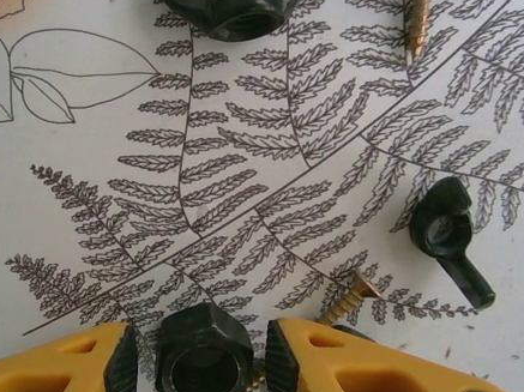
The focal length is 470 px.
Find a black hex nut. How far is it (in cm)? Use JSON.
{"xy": [206, 351], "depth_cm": 9.7}
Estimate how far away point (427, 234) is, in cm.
9.3
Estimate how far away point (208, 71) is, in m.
0.086
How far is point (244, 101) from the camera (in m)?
0.087
